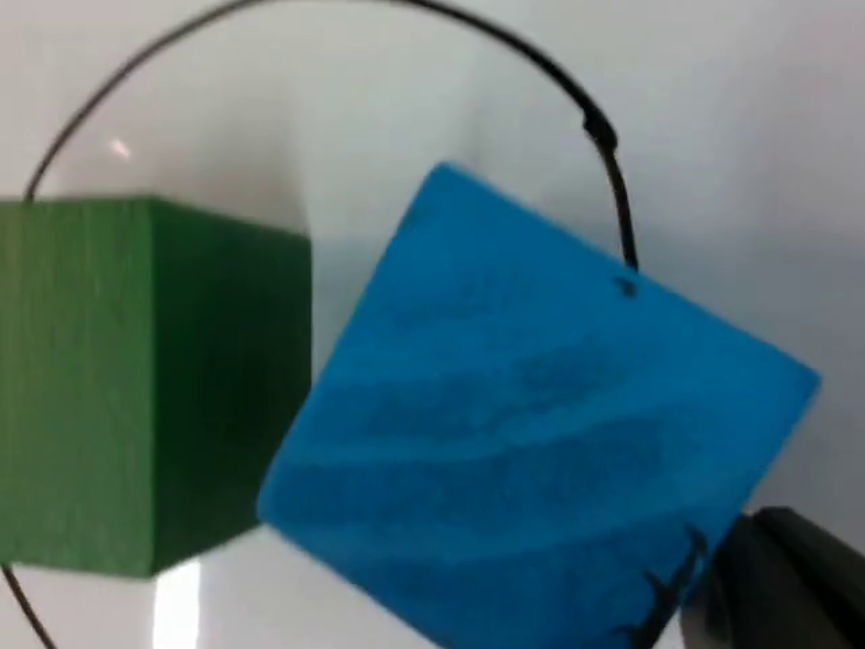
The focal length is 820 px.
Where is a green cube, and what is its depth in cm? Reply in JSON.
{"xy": [157, 317], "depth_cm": 10.6}
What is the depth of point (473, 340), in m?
0.091
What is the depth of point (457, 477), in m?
0.091
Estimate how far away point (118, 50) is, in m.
0.164
